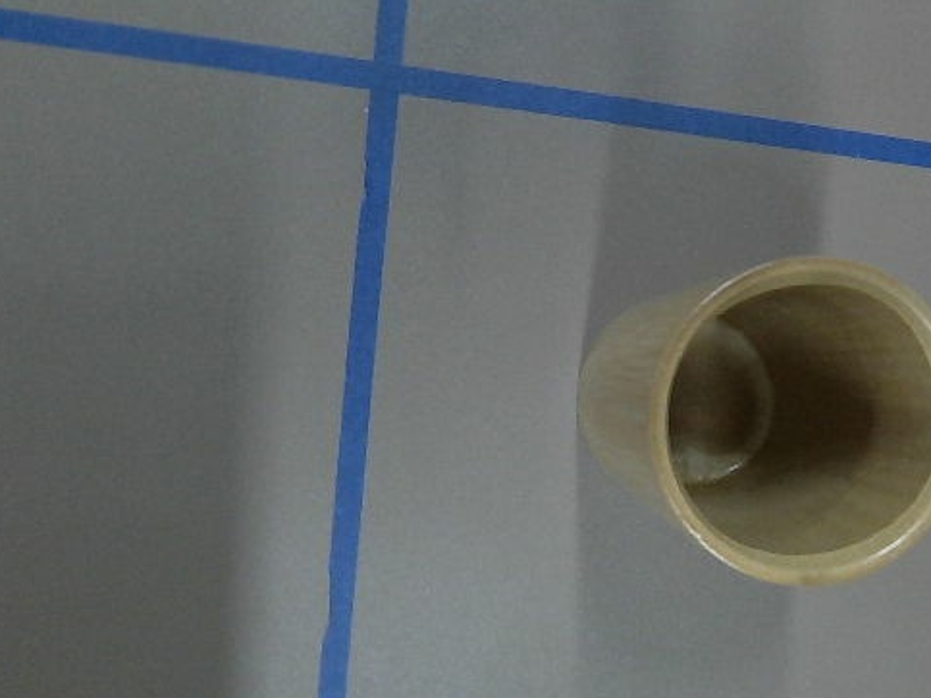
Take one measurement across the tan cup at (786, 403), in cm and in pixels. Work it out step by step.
Actual size: about 8.2 cm
Opposite edges: (683, 528), (890, 279)
Size in pixels = sqrt((890 - 683)^2 + (528 - 279)^2) = 324 px
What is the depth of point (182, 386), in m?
0.316
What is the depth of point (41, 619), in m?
0.314
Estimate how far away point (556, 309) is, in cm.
33.4
